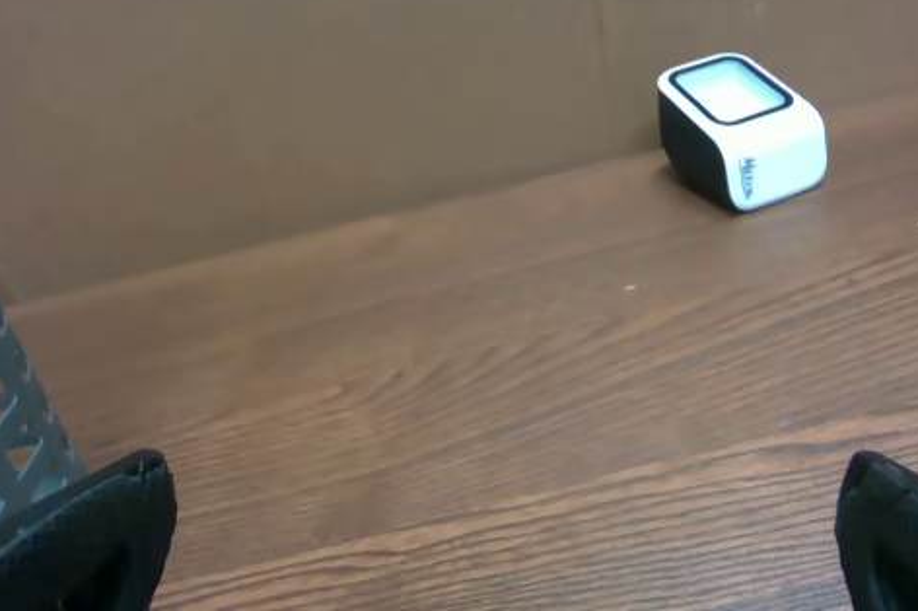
Operator: I need to line up with the white barcode scanner at (741,131). How far sideways?
Robot: 18 centimeters to the right
Operator: How far must the end effector move forward until its tips are level with the white barcode scanner at (741,131)?
Robot: 39 centimeters
